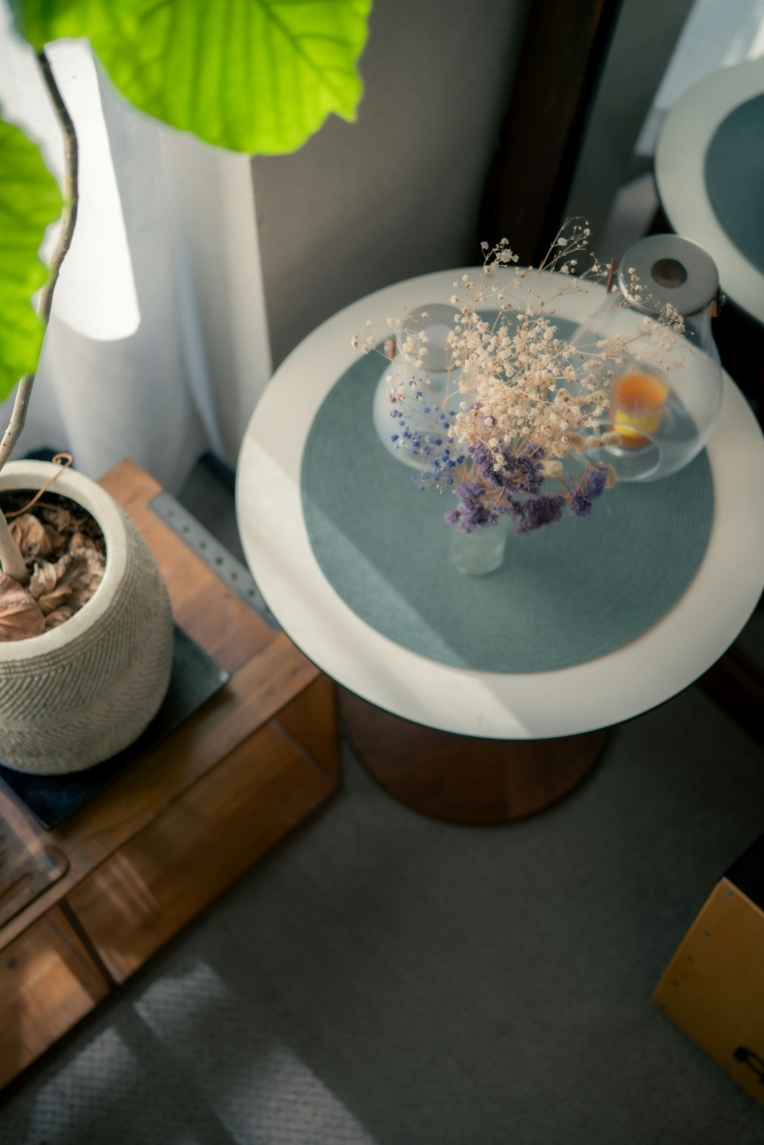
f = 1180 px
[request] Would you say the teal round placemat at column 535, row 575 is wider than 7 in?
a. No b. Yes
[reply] b
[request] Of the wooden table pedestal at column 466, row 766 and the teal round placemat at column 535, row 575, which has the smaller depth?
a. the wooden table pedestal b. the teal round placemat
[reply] b
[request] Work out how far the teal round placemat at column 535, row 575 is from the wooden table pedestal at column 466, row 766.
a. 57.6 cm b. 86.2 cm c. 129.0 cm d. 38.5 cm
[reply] d
